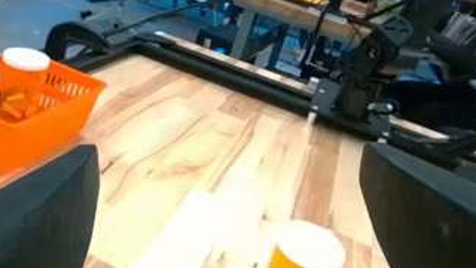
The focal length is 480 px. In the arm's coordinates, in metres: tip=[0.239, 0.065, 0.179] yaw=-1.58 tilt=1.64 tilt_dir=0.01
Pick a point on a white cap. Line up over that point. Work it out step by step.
White cap: pixel (27, 60)
Spot straight below the gripper: below the picture
Gap right in the picture ~ -0.150 m
Gap up in the picture ~ 0.360 m
Picture right, in the arm's axes = (cos(yaw), sin(yaw)) = (cos(-1.58), sin(-1.58)) = (-0.009, -1.000)
Picture up, in the arm's axes = (-sin(yaw), cos(yaw)) = (1.000, -0.009)
Move = gap right * picture right + gap up * picture up = -0.150 * (-0.009, -1.000) + 0.360 * (1.000, -0.009) = (0.361, 0.147) m
New position = tip + move = (0.239, 0.065) + (0.361, 0.147) = (0.600, 0.212) m
Length of the move = sqrt(0.361**2 + 0.147**2) = 0.390 m
Lined up before the move (within 0.02 m)? 0.390 >= 0.02, so no
